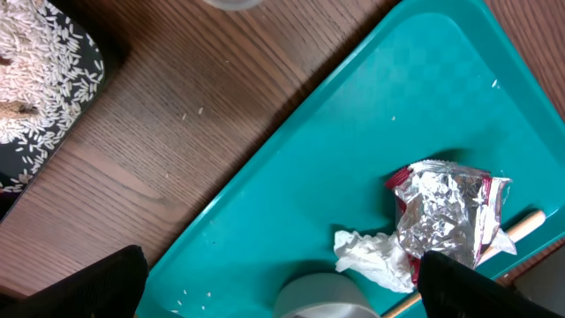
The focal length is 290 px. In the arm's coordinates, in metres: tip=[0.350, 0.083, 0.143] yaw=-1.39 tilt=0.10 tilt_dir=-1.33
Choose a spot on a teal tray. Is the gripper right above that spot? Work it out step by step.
Teal tray: pixel (433, 94)
Going straight down, the gripper lands at: (264, 119)
Error right in the picture ≈ 0.135 m
Error up in the picture ≈ 0.021 m
Picture right, in the arm's axes = (cos(yaw), sin(yaw)) = (cos(-1.39), sin(-1.39)) = (0.180, -0.984)
Picture up, in the arm's axes = (-sin(yaw), cos(yaw)) = (0.984, 0.180)
Move = error right × picture right + error up × picture up = 0.135 × (0.180, -0.984) + 0.021 × (0.984, 0.180) = (0.045, -0.129) m
New position = tip + move = (0.350, 0.083) + (0.045, -0.129) = (0.395, -0.046) m
Length of the move = √(0.045² + (-0.129)²) = 0.137 m
Lined up (within 0.02 m)? 0.137 ≥ 0.02, so no
